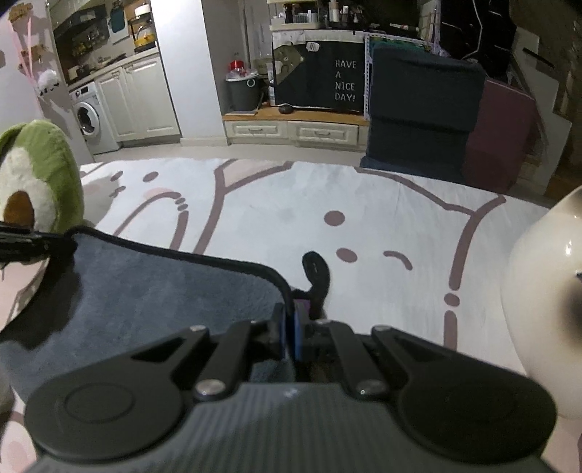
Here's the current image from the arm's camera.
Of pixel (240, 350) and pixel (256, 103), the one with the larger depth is pixel (256, 103).
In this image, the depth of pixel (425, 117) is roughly 28.6 in.
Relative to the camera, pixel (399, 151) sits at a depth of 33.4 in.
